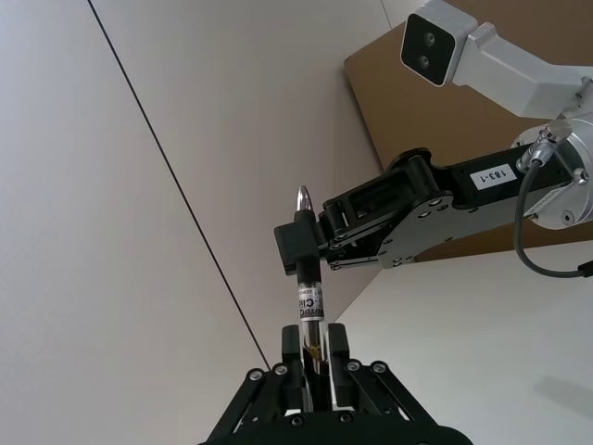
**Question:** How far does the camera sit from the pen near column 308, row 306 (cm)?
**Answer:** 17.1

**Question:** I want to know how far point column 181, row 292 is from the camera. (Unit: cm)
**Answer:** 51.9

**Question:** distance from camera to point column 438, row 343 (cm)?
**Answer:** 55.8

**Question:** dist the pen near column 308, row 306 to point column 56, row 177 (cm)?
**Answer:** 40.8

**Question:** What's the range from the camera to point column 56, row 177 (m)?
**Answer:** 0.436

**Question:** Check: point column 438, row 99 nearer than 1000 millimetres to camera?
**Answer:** Yes

